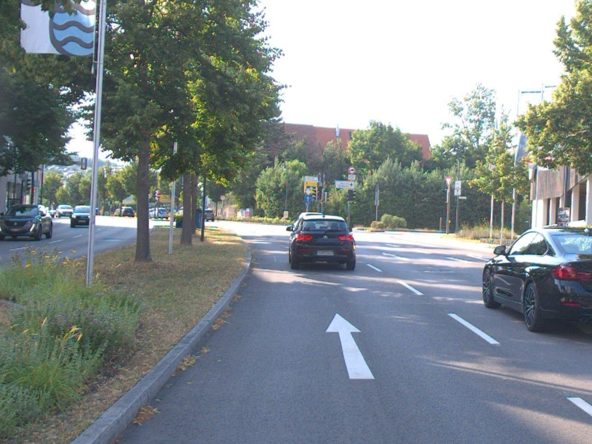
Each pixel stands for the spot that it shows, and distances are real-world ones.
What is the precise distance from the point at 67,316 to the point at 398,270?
14.9 m

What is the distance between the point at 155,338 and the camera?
902cm

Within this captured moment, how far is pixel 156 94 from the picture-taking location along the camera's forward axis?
18.5m

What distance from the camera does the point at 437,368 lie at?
8050 mm

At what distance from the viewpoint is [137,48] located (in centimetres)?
2059

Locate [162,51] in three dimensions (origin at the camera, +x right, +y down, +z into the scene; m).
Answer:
(-2.90, -3.56, 17.85)

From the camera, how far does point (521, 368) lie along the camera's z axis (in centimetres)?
804

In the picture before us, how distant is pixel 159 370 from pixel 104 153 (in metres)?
10.7

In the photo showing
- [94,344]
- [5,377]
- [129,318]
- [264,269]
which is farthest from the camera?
[264,269]

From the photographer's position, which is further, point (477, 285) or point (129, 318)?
point (477, 285)

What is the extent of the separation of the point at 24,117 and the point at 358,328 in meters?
35.9

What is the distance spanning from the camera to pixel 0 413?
4.90m

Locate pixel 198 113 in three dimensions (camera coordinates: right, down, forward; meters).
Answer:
(-2.59, -2.76, 21.71)

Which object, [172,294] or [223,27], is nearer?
[172,294]

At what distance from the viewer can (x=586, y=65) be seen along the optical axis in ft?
77.3

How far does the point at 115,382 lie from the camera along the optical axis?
693 cm

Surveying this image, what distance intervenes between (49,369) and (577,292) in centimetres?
626

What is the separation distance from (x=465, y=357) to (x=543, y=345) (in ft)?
4.64

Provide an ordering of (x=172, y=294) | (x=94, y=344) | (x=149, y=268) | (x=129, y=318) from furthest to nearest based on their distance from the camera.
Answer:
(x=149, y=268) → (x=172, y=294) → (x=129, y=318) → (x=94, y=344)

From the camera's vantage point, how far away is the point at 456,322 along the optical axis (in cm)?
1138

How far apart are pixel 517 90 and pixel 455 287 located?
27.4 metres

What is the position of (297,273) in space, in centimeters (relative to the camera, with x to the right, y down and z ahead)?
(5, 123, 2008)

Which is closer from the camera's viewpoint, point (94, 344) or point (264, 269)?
point (94, 344)
